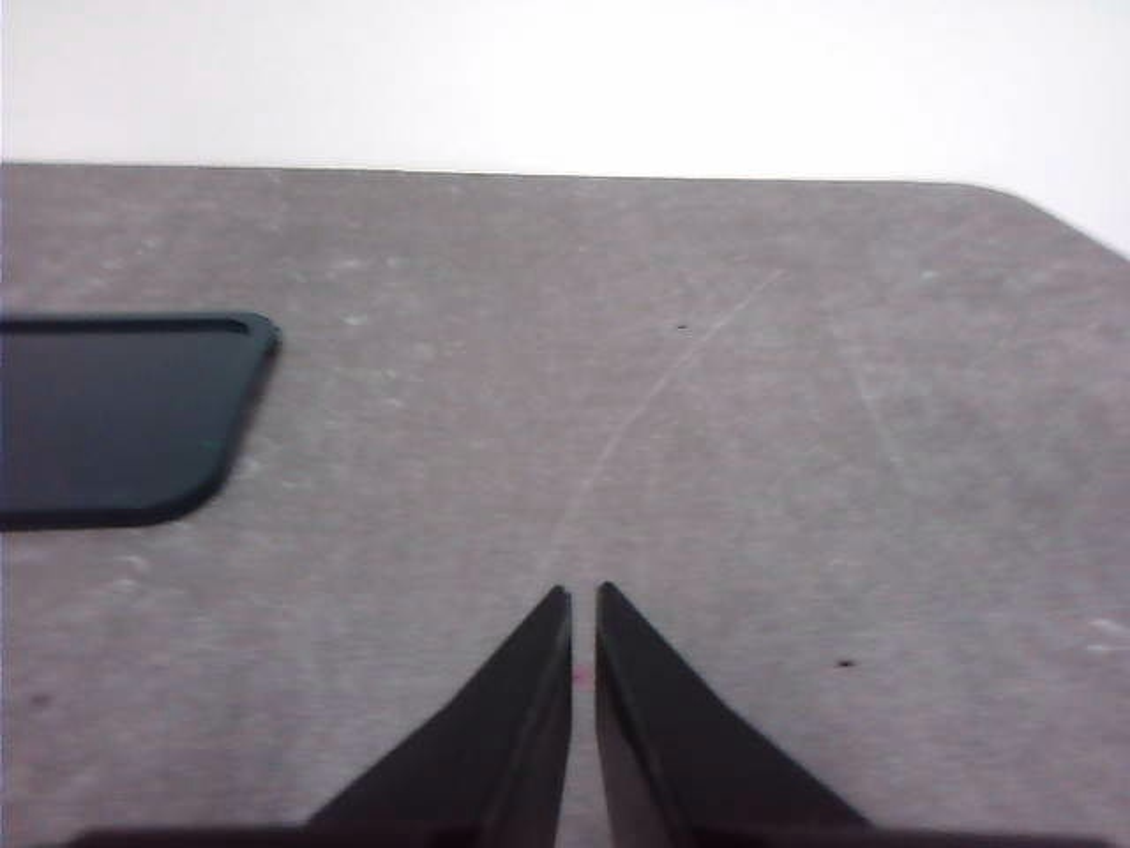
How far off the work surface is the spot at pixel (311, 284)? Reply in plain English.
Its height is 0.0 in.

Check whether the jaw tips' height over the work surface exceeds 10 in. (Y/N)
N.

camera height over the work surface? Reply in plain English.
It's 8.2 in up.

